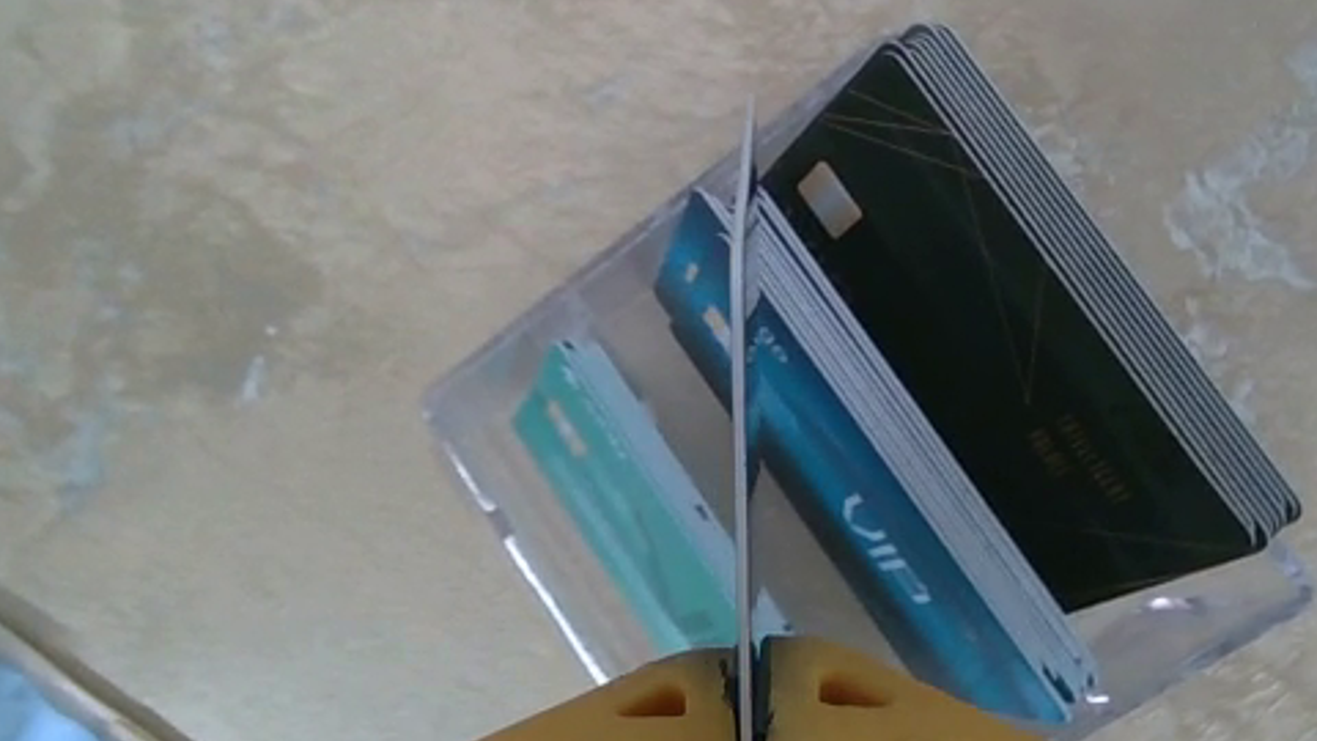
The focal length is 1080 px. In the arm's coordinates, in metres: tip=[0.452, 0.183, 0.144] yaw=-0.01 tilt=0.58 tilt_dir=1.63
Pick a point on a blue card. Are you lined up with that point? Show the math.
Blue card: pixel (838, 478)
Going straight down, the gripper lands at: (794, 541)
Error right in the image ≈ 0.008 m
Error up in the image ≈ 0.015 m
Image right, in the arm's axes = (cos(yaw), sin(yaw)) = (cos(-0.01), sin(-0.01)) = (1.000, -0.010)
Image up, in the arm's axes = (-sin(yaw), cos(yaw)) = (0.010, 1.000)
Move = error right × image right + error up × image up = 0.008 × (1.000, -0.010) + 0.015 × (0.010, 1.000) = (0.008, 0.015) m
Goal = tip + move = (0.452, 0.183) + (0.008, 0.015) = (0.460, 0.198) m
Length of the move = √(0.008² + 0.015²) = 0.017 m
Lined up (within 0.02 m)? 0.017 < 0.02, so yes
